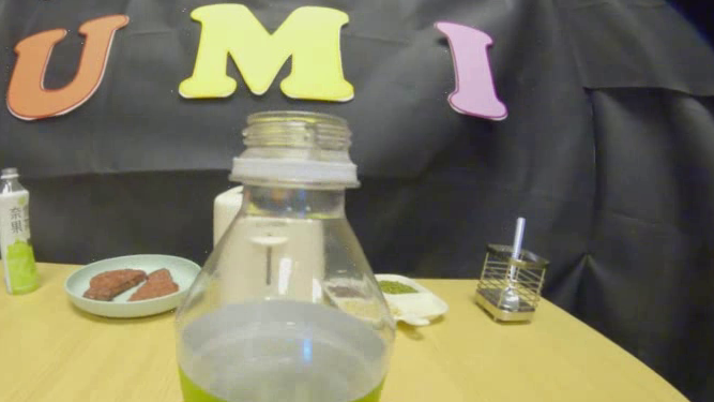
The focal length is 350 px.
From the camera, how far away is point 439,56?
0.70 meters

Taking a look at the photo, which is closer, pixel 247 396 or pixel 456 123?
pixel 247 396

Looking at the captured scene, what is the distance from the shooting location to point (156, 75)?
1.829 ft

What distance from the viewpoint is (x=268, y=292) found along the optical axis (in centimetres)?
8.6

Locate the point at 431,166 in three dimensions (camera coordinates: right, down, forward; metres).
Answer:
(0.154, -0.083, 0.688)

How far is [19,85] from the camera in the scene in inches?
17.76

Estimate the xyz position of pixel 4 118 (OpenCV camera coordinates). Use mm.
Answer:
(-738, -288, 441)

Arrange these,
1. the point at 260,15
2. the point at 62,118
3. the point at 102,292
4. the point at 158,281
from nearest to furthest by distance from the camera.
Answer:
the point at 102,292
the point at 158,281
the point at 62,118
the point at 260,15

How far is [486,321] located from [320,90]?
0.53 meters

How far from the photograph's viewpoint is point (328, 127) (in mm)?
103

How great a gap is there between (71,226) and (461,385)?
2.350ft

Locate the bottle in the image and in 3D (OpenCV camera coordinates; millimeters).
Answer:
(277, 380), at (-18, 51, 74)

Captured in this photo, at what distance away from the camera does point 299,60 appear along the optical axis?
2.068ft

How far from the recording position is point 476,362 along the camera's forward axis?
0.32 meters

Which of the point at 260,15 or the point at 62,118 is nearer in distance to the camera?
the point at 62,118

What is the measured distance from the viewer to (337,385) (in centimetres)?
7.9

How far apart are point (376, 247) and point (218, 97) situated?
1.460 ft

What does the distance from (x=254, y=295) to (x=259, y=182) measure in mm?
37
